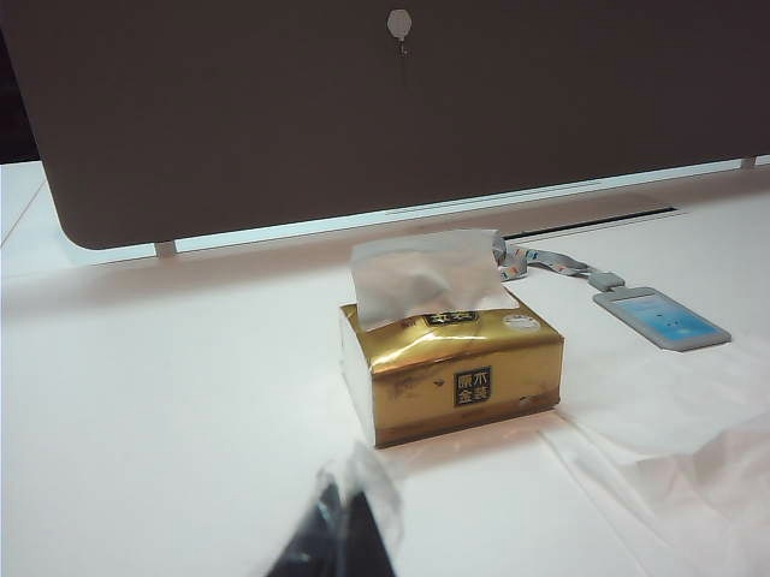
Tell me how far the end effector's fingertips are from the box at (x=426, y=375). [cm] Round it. 25 cm.
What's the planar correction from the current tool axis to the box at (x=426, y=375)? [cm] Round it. Right 3 cm, then down 13 cm.
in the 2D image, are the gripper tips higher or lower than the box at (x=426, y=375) Lower.
